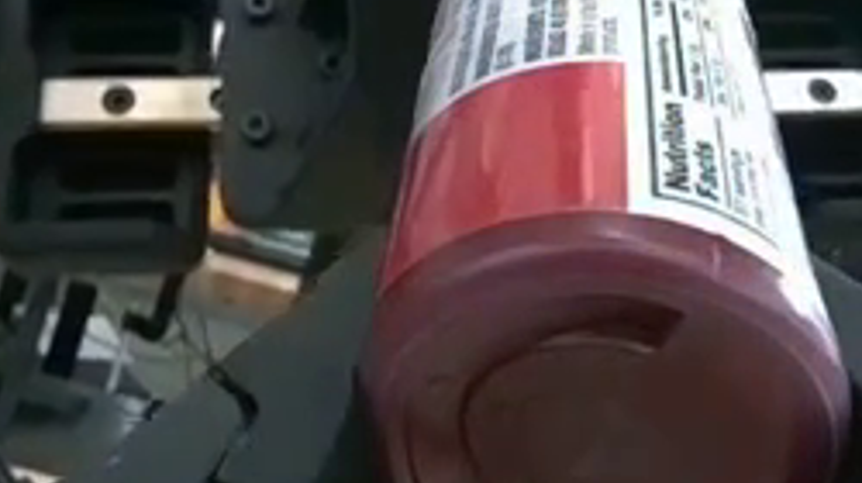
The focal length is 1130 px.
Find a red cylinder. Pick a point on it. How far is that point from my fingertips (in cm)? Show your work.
Where the fingertips would meet: at (585, 285), depth ≈ 10.9 cm
Red cylinder: at (608, 391), depth ≈ 7.5 cm
Ahead = object depth - fingertip depth = 7.5 - 10.9 = -3.4 cm
Right of the fingertips ≈ -0.2 cm
Down from the fingertips ≈ 0.1 cm
Distance = √(ahead² + right² + down²) = √((-3.4)² + (-0.2)² + 0.1²) = 3.4 cm
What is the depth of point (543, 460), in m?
0.078
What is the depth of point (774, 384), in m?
0.074
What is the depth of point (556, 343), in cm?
7.4
